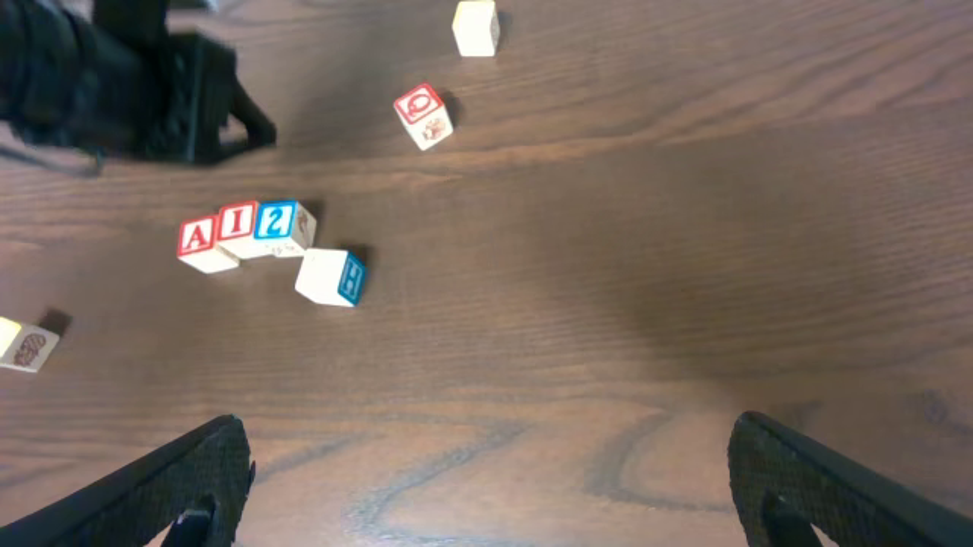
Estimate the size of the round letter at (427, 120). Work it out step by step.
Actual size ≈ 4.1 cm
Opposite edges: (410, 92), (440, 141)
Size in pixels = √((440 - 410)² + (141 - 92)²) = 57 px
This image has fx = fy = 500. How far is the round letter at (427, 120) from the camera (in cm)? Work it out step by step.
Distance = focal length × actual size / size in pixels = 500 × 4.1 / 57 = 36.0 cm
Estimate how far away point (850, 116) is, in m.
0.323
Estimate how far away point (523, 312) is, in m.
0.315
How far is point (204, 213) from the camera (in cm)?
40.0
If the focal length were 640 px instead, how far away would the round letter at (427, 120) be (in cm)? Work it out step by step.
Distance = focal length × actual size / size in pixels = 640 × 4.1 / 57 = 46.0 cm
